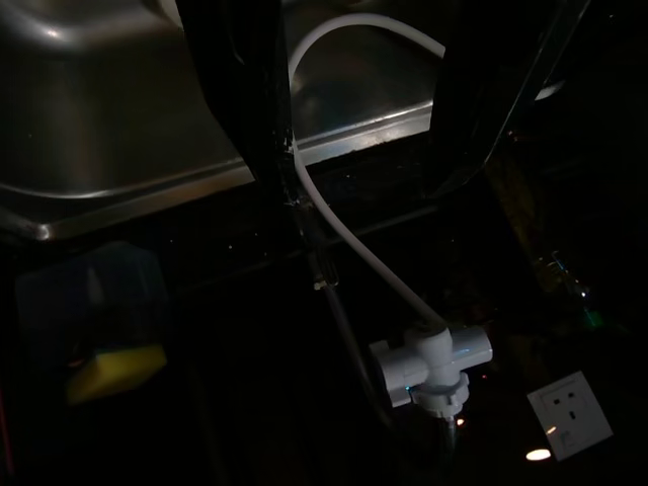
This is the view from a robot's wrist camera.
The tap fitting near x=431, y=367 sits 27.3 cm from the camera.
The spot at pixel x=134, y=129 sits 40.7 cm from the camera.
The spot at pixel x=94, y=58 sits 41.2 cm from the camera.
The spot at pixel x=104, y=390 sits 42.3 cm from the camera.
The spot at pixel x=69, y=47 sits 40.0 cm from the camera.
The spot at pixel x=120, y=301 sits 41.0 cm from the camera.
